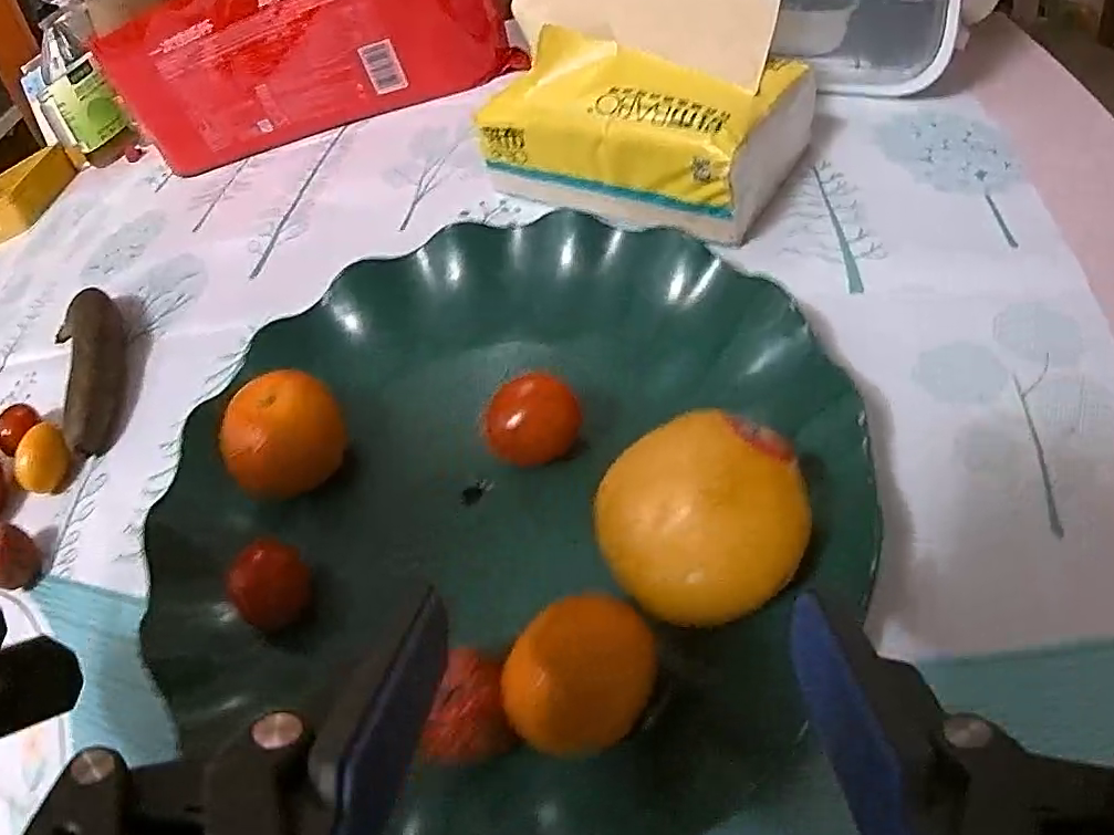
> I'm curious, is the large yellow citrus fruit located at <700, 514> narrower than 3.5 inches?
Yep.
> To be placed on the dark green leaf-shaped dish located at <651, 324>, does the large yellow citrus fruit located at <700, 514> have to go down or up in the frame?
up
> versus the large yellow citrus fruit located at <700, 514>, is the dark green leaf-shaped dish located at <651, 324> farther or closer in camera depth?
farther
